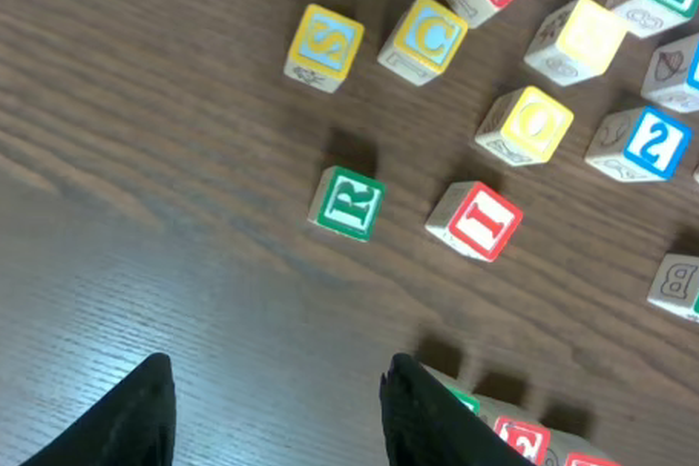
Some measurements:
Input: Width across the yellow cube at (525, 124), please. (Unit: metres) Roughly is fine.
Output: 0.04 metres.
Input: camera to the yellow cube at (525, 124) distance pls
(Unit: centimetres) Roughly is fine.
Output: 25 centimetres.
